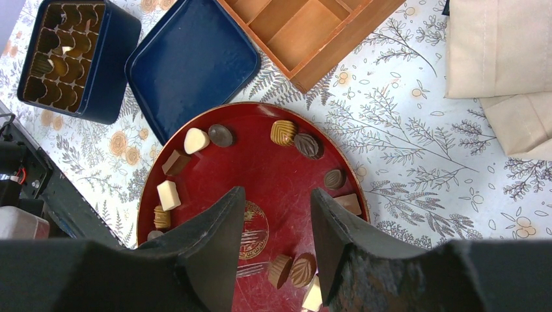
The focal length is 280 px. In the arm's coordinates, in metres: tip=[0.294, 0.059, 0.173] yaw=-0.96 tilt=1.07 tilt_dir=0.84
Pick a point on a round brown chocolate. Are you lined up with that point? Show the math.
Round brown chocolate: at (334, 178)
Spot straight below the gripper: (339, 197)
Offset right in the image ≈ -0.001 m
Offset up in the image ≈ 0.019 m
Image right, in the arm's axes = (cos(yaw), sin(yaw)) = (cos(-0.96), sin(-0.96)) = (0.574, -0.819)
Image up, in the arm's axes = (-sin(yaw), cos(yaw)) = (0.819, 0.574)
Move = offset right × image right + offset up × image up = -0.001 × (0.574, -0.819) + 0.019 × (0.819, 0.574) = (0.015, 0.012) m
New position = tip + move = (0.294, 0.059) + (0.015, 0.012) = (0.309, 0.071) m
Distance to move = √(0.015² + 0.012²) = 0.019 m
Lined up (within 0.02 m)? 0.019 < 0.02, so yes
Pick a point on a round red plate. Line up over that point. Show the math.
Round red plate: at (261, 166)
Spot straight below the gripper: (339, 197)
Offset right in the image ≈ -0.092 m
Offset up in the image ≈ 0.038 m
Image right, in the arm's axes = (cos(yaw), sin(yaw)) = (cos(-0.96), sin(-0.96)) = (0.574, -0.819)
Image up, in the arm's axes = (-sin(yaw), cos(yaw)) = (0.819, 0.574)
Move = offset right × image right + offset up × image up = -0.092 × (0.574, -0.819) + 0.038 × (0.819, 0.574) = (-0.022, 0.097) m
New position = tip + move = (0.294, 0.059) + (-0.022, 0.097) = (0.272, 0.156) m
Distance to move = √((-0.022)² + 0.097²) = 0.099 m
Lined up before the move (within 0.02 m)? 0.099 ≥ 0.02, so no
